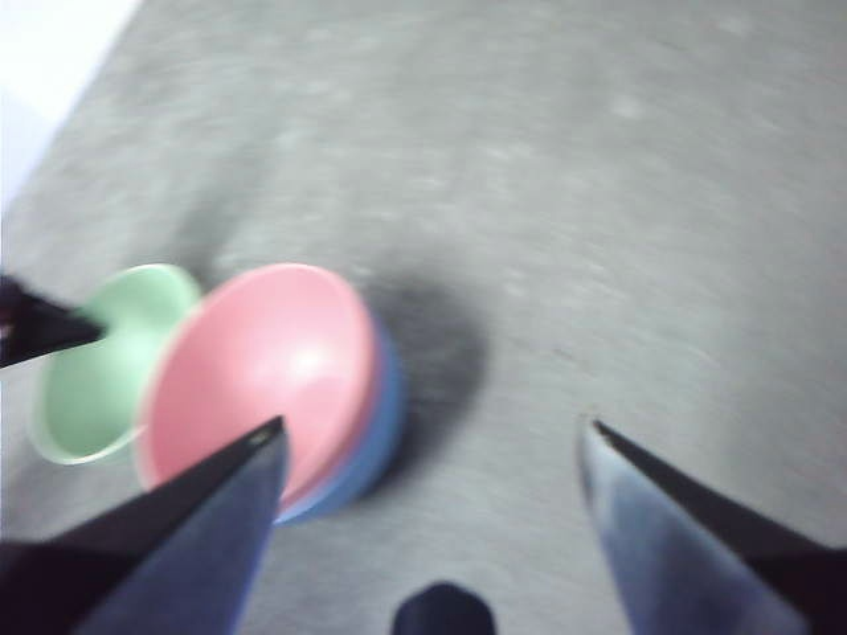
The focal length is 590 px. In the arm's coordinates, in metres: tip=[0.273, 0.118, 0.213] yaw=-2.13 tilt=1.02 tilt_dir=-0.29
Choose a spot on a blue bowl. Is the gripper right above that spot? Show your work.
Blue bowl: at (377, 423)
Going straight down, the gripper lands at: (594, 588)
Gap right in the picture: about -0.086 m
Gap up in the picture: about 0.070 m
Picture right, in the arm's axes = (cos(yaw), sin(yaw)) = (cos(-2.13), sin(-2.13)) = (-0.531, -0.848)
Picture up, in the arm's axes = (-sin(yaw), cos(yaw)) = (0.848, -0.531)
Move = gap right * picture right + gap up * picture up = -0.086 * (-0.531, -0.848) + 0.070 * (0.848, -0.531) = (0.105, 0.036) m
New position = tip + move = (0.273, 0.118) + (0.105, 0.036) = (0.378, 0.154) m
Length of the move = sqrt(0.105^2 + 0.036^2) = 0.111 m
Lined up (within 0.02 m)? 0.111 >= 0.02, so no
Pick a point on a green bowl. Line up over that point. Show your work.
Green bowl: at (101, 364)
Going straight down, the gripper lands at: (594, 588)
Gap right in the picture: about -0.343 m
Gap up in the picture: about 0.171 m
Picture right, in the arm's axes = (cos(yaw), sin(yaw)) = (cos(-2.13), sin(-2.13)) = (-0.531, -0.848)
Picture up, in the arm's axes = (-sin(yaw), cos(yaw)) = (0.848, -0.531)
Move = gap right * picture right + gap up * picture up = -0.343 * (-0.531, -0.848) + 0.171 * (0.848, -0.531) = (0.327, 0.200) m
New position = tip + move = (0.273, 0.118) + (0.327, 0.200) = (0.600, 0.318) m
Length of the move = sqrt(0.327^2 + 0.200^2) = 0.383 m
Lined up already (within 0.02 m)? 0.383 >= 0.02, so no
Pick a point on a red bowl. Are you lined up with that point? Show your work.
Red bowl: at (260, 369)
Going straight down, the gripper lands at: (594, 588)
Gap right in the picture: about -0.192 m
Gap up in the picture: about 0.138 m
Picture right, in the arm's axes = (cos(yaw), sin(yaw)) = (cos(-2.13), sin(-2.13)) = (-0.531, -0.848)
Picture up, in the arm's axes = (-sin(yaw), cos(yaw)) = (0.848, -0.531)
Move = gap right * picture right + gap up * picture up = -0.192 * (-0.531, -0.848) + 0.138 * (0.848, -0.531) = (0.219, 0.090) m
New position = tip + move = (0.273, 0.118) + (0.219, 0.090) = (0.492, 0.208) m
Length of the move = sqrt(0.219^2 + 0.090^2) = 0.237 m
Lined up (within 0.02 m)? 0.237 >= 0.02, so no
